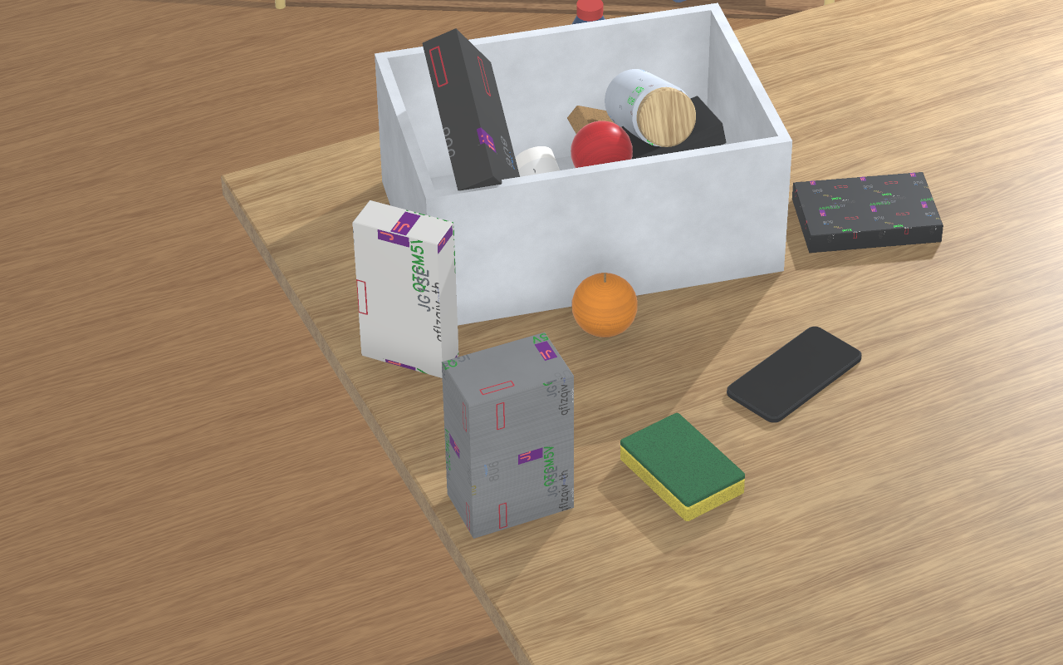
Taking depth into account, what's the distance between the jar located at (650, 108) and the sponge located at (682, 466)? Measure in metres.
0.39 m
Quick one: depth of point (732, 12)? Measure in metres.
4.27 m
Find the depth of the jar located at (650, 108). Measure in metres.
2.70 m
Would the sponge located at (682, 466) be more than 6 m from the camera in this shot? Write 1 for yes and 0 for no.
0
